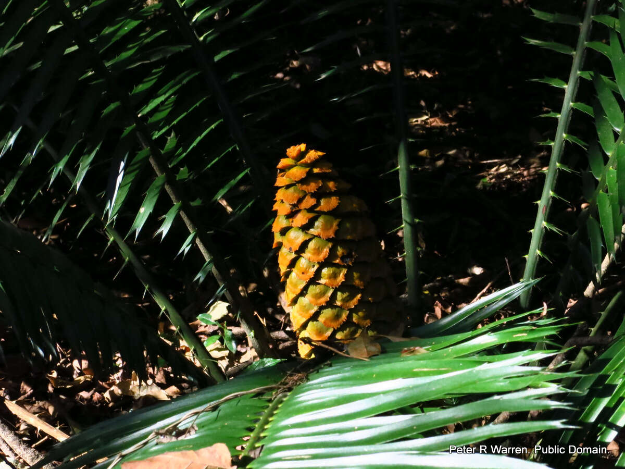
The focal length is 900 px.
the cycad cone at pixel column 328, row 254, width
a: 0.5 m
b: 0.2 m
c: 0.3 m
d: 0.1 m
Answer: b
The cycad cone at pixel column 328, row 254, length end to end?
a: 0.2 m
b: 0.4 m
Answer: b
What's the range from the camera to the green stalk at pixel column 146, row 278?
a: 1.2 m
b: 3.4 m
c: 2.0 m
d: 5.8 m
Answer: c
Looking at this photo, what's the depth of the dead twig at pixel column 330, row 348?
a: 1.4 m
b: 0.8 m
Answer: a
